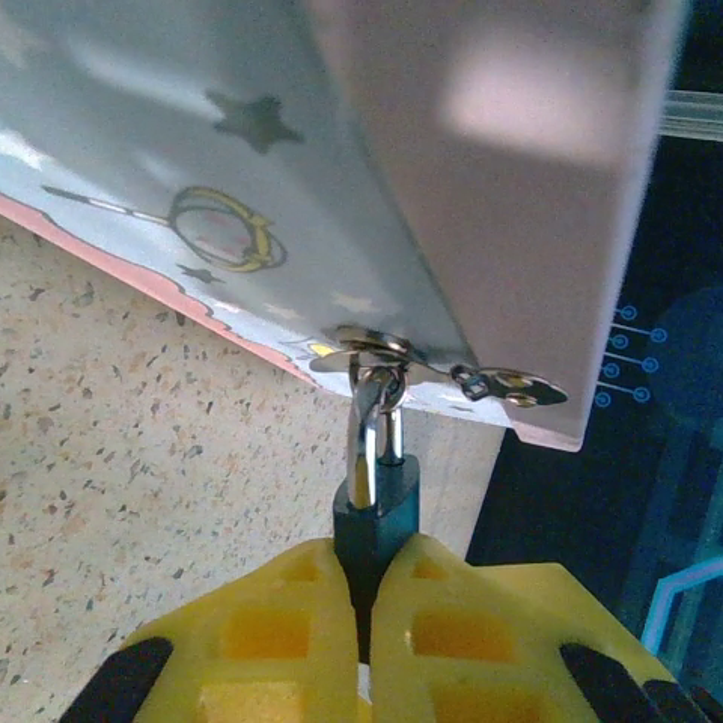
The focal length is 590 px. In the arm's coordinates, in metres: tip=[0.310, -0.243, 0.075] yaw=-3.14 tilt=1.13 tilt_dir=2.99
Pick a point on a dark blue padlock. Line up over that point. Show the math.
Dark blue padlock: at (387, 511)
Going straight down, the gripper lands at: (75, 452)
Offset right in the image ≈ 0.001 m
Offset up in the image ≈ 0.016 m (measured parallel to the ground, though from here the point appears below the landing spot)
Image right, in the arm's axes = (cos(yaw), sin(yaw)) = (cos(-3.14), sin(-3.14)) = (-1.000, -0.002)
Image up, in the arm's axes = (-sin(yaw), cos(yaw)) = (0.002, -1.000)
Move = offset right * image right + offset up * image up = 0.001 * (-1.000, -0.002) + 0.016 * (0.002, -1.000) = (-0.001, -0.016) m
New position = tip + move = (0.310, -0.243) + (-0.001, -0.016) = (0.309, -0.259) m
Distance to move = sqrt((-0.001)^2 + (-0.016)^2) = 0.016 m
Lined up to begin with (within 0.02 m)? 0.016 < 0.02, so yes
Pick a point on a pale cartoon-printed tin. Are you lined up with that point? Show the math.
Pale cartoon-printed tin: at (143, 166)
Going straight down, the gripper lands at: (75, 452)
Offset right in the image ≈ -0.011 m (measured parallel to the ground, though from here the point appears right of the landing spot)
Offset up in the image ≈ 0.066 m
Image right, in the arm's axes = (cos(yaw), sin(yaw)) = (cos(-3.14), sin(-3.14)) = (-1.000, -0.002)
Image up, in the arm's axes = (-sin(yaw), cos(yaw)) = (0.002, -1.000)
Move = offset right * image right + offset up * image up = -0.011 * (-1.000, -0.002) + 0.066 * (0.002, -1.000) = (0.011, -0.066) m
New position = tip + move = (0.310, -0.243) + (0.011, -0.066) = (0.321, -0.309) m
Distance to move = sqrt(0.011^2 + (-0.066)^2) = 0.067 m
Lined up (within 0.02 m)? 0.067 >= 0.02, so no
